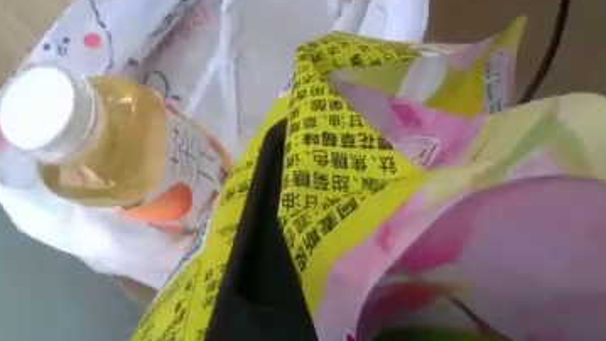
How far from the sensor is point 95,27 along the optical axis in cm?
37.2

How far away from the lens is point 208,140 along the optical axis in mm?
332

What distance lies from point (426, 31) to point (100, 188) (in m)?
0.26

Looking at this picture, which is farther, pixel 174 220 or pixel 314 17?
pixel 314 17

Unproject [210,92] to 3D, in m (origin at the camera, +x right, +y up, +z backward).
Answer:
(-0.070, 0.059, -0.409)

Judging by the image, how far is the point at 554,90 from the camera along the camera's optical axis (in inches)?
14.71

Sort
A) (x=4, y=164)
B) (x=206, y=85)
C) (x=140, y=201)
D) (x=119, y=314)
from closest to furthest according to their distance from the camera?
(x=140, y=201) < (x=4, y=164) < (x=206, y=85) < (x=119, y=314)

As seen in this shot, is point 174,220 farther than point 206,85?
No

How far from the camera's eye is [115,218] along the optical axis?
0.31 meters

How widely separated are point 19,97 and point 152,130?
0.06 metres

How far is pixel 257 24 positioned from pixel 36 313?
1.03 meters

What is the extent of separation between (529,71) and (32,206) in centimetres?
33.1

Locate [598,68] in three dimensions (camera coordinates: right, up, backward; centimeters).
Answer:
(19.5, 6.8, -37.4)

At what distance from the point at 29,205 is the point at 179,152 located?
10.8 cm

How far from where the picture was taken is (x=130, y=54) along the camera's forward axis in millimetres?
389

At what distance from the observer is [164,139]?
0.887 ft

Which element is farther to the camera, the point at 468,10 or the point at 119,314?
the point at 119,314

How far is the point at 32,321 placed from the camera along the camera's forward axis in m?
1.16

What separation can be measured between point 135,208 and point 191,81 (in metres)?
0.16

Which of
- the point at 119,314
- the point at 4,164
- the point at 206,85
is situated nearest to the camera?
the point at 4,164

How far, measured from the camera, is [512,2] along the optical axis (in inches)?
15.51

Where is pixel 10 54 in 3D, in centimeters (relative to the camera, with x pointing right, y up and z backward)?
(-25.1, 9.9, -45.5)

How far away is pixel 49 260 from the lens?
1192mm
